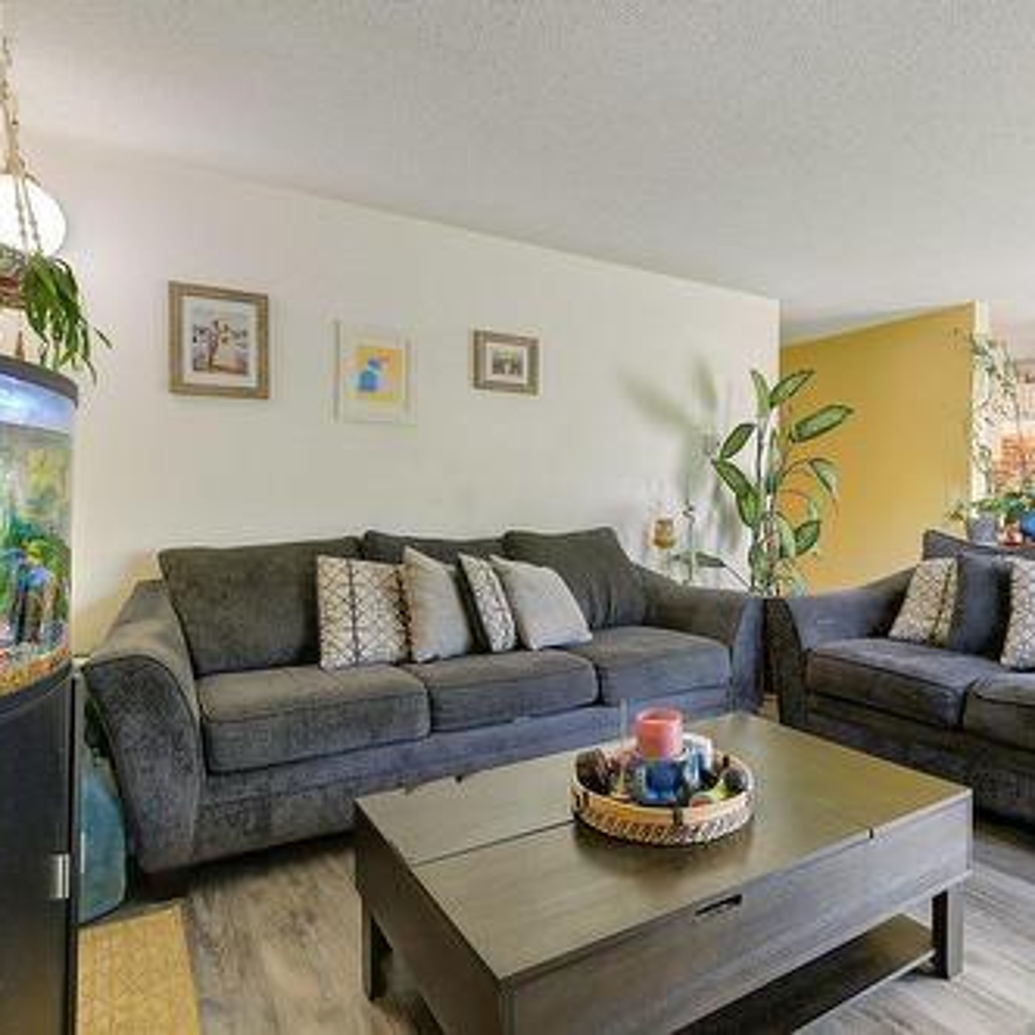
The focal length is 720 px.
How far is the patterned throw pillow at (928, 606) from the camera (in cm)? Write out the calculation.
Edge pixels: (938, 558), (917, 643)
Actual size ≈ 36.0 cm
Size in pixels = √((938 − 917)² + (643 − 558)²) = 88 px
Depth = focal length × actual size / size in pixels = 720 × 36.0 / 88 = 294.5 cm
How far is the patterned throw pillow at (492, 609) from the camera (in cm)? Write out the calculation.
Edge pixels: (474, 555), (504, 652)
Actual size ≈ 38.6 cm
Size in pixels = √((504 − 474)² + (652 − 555)²) = 102 px
Depth = focal length × actual size / size in pixels = 720 × 38.6 / 102 = 272.5 cm
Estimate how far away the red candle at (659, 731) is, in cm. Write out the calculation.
Edge pixels: (659, 708), (659, 760)
Actual size ≈ 10.4 cm
Size in pixels = 760 − 708 = 52 px
Depth = focal length × actual size / size in pixels = 720 × 10.4 / 52 = 144.0 cm
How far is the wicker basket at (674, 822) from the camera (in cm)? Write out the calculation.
Edge pixels: (576, 818), (754, 794)
Actual size ≈ 33.5 cm
Size in pixels = √((754 − 576)² + (818 − 794)²) = 180 px
Depth = focal length × actual size / size in pixels = 720 × 33.5 / 180 = 134.0 cm
